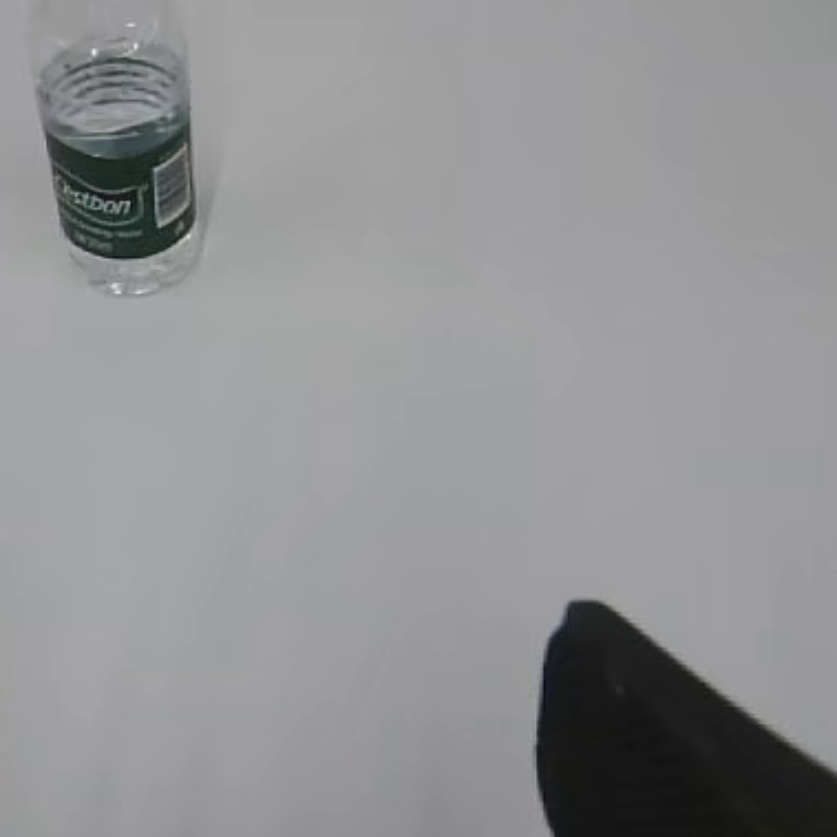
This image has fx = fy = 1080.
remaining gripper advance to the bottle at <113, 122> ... 31 cm
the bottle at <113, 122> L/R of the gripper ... left
